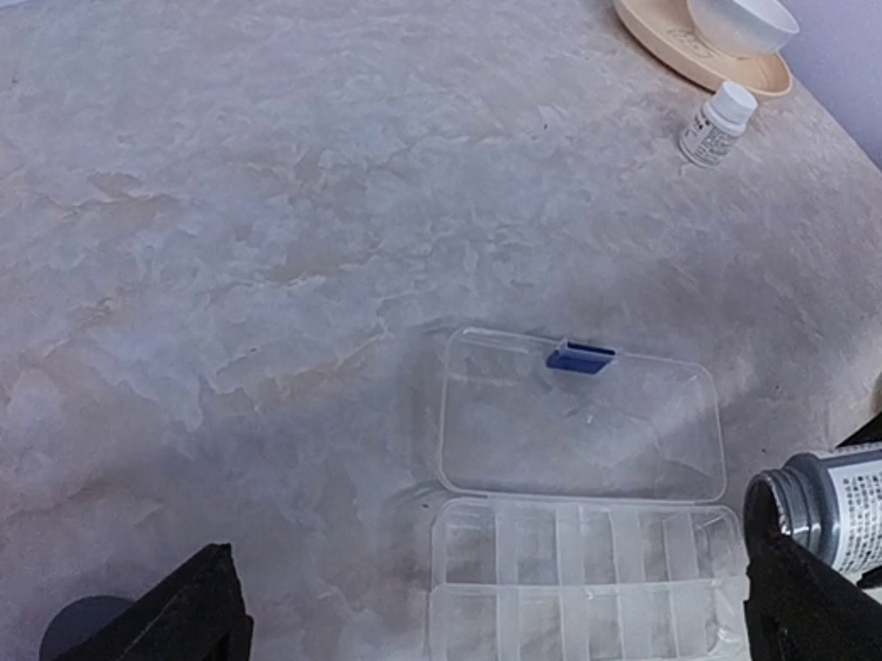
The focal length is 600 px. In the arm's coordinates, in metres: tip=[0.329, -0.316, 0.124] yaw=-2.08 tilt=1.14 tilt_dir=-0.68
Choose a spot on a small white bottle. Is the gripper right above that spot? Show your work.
Small white bottle: pixel (718, 124)
Where the gripper would land: (383, 628)
Gap right in the image ~ 0.191 m
Gap up in the image ~ 0.293 m
Image right, in the arm's axes = (cos(yaw), sin(yaw)) = (cos(-2.08), sin(-2.08)) = (-0.487, -0.873)
Image up, in the arm's axes = (-sin(yaw), cos(yaw)) = (0.873, -0.487)
Move = gap right * image right + gap up * image up = 0.191 * (-0.487, -0.873) + 0.293 * (0.873, -0.487) = (0.163, -0.309) m
Goal = tip + move = (0.329, -0.316) + (0.163, -0.309) = (0.492, -0.625) m
Distance to move = sqrt(0.163**2 + (-0.309)**2) = 0.349 m
Lined up (within 0.02 m)? 0.349 >= 0.02, so no
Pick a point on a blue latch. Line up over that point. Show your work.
Blue latch: pixel (580, 359)
Where the gripper would land: (383, 628)
Gap right in the image ~ 0.078 m
Gap up in the image ~ 0.115 m
Image right, in the arm's axes = (cos(yaw), sin(yaw)) = (cos(-2.08), sin(-2.08)) = (-0.487, -0.873)
Image up, in the arm's axes = (-sin(yaw), cos(yaw)) = (0.873, -0.487)
Move = gap right * image right + gap up * image up = 0.078 * (-0.487, -0.873) + 0.115 * (0.873, -0.487) = (0.062, -0.124) m
Goal = tip + move = (0.329, -0.316) + (0.062, -0.124) = (0.391, -0.440) m
Distance to move = sqrt(0.062**2 + (-0.124)**2) = 0.139 m
Lined up before the move (within 0.02 m)? 0.139 >= 0.02, so no
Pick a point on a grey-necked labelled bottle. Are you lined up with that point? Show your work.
Grey-necked labelled bottle: pixel (874, 502)
Where the gripper would land: (383, 628)
Gap right in the image ~ 0.156 m
Gap up in the image ~ 0.024 m
Image right, in the arm's axes = (cos(yaw), sin(yaw)) = (cos(-2.08), sin(-2.08)) = (-0.487, -0.873)
Image up, in the arm's axes = (-sin(yaw), cos(yaw)) = (0.873, -0.487)
Move = gap right * image right + gap up * image up = 0.156 * (-0.487, -0.873) + 0.024 * (0.873, -0.487) = (-0.055, -0.148) m
Goal = tip + move = (0.329, -0.316) + (-0.055, -0.148) = (0.274, -0.464) m
Distance to move = sqrt((-0.055)**2 + (-0.148)**2) = 0.158 m
Lined up (within 0.02 m)? 0.158 >= 0.02, so no
